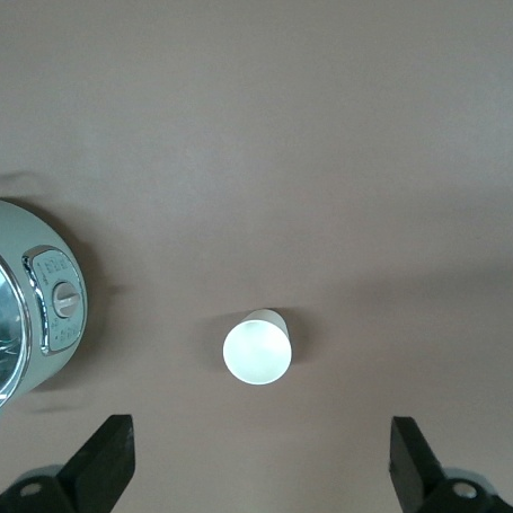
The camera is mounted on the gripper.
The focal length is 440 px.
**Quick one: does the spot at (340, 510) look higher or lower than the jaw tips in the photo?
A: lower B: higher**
A

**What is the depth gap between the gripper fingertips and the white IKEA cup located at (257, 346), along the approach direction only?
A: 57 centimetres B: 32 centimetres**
B

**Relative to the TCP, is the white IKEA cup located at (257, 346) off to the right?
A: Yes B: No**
B

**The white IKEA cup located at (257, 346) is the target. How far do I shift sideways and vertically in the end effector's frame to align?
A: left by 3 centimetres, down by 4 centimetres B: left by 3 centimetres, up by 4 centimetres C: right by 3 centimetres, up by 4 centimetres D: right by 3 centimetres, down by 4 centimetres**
A

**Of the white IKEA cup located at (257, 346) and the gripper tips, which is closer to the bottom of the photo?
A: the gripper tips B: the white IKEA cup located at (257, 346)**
A

